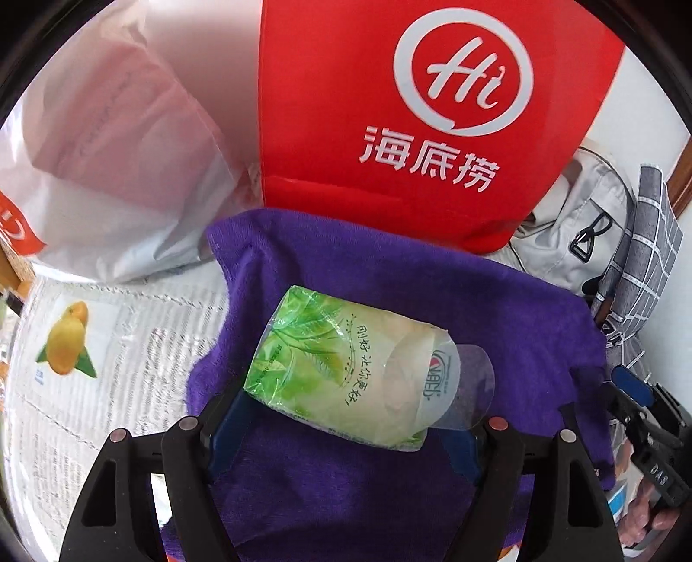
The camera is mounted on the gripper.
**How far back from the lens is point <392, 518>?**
11.7 cm

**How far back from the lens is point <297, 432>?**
13.4 cm

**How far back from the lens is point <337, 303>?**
9.3 cm

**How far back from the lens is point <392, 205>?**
18.4 cm

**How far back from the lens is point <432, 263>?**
18.4 cm

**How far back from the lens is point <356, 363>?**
7.9 cm

